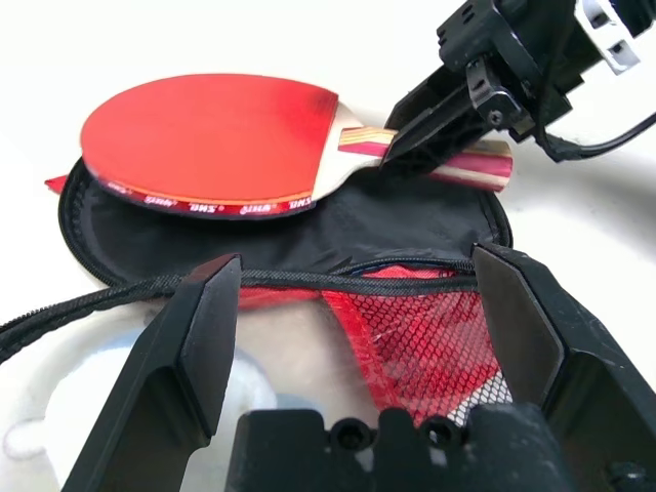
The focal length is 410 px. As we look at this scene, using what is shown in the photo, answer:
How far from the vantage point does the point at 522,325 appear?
9.1 cm

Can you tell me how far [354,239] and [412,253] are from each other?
1.44 inches

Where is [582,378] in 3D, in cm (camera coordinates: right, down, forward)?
(4.7, 2.4, 7.4)

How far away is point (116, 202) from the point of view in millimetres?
250

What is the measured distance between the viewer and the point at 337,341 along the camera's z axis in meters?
0.21

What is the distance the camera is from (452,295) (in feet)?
0.75

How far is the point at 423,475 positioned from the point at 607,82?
1.615 ft

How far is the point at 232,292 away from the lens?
0.12 m

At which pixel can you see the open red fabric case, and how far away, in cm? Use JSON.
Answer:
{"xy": [308, 231], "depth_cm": 25.4}

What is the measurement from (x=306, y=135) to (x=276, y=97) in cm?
4.7

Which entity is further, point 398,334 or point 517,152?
point 517,152

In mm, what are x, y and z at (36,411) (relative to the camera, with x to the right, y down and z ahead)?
(-128, 72, 176)

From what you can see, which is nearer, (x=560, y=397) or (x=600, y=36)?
(x=560, y=397)

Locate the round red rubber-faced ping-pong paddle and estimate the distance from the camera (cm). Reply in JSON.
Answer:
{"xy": [209, 139], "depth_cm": 25.7}

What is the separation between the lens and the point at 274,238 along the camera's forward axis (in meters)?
0.25

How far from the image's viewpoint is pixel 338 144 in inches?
10.34

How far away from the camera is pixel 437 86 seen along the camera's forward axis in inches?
10.00

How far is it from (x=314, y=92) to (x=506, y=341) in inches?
9.82

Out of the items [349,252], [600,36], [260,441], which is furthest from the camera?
[349,252]
